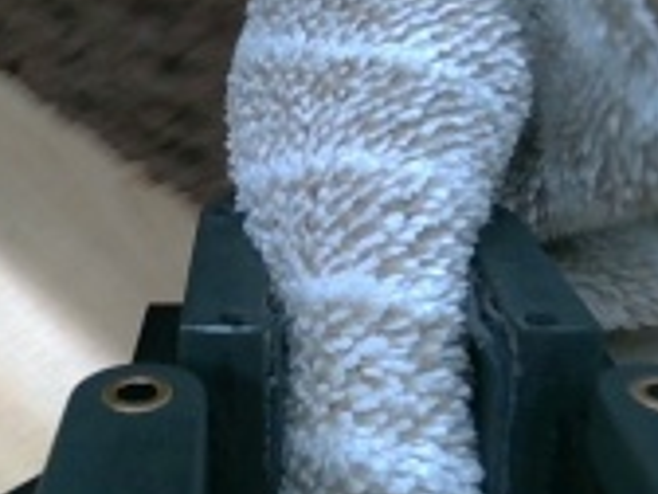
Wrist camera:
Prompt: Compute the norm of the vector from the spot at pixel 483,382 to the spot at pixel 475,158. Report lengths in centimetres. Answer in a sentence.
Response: The distance of the spot at pixel 483,382 from the spot at pixel 475,158 is about 2.2 cm.

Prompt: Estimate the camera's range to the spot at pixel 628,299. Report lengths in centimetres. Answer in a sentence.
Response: From where the picture was taken, the spot at pixel 628,299 is about 13.2 cm away.

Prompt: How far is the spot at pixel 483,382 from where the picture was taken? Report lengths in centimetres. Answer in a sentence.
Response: The estimated depth of the spot at pixel 483,382 from the camera is 8.2 cm.

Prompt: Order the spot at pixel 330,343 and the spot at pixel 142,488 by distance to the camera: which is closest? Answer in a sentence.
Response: Of the spot at pixel 142,488 and the spot at pixel 330,343, the one nearer the lens is the spot at pixel 142,488.

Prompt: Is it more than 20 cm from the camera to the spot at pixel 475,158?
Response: no

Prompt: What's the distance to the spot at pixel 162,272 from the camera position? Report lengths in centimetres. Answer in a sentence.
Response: The z-distance from the camera to the spot at pixel 162,272 is 17.2 cm.

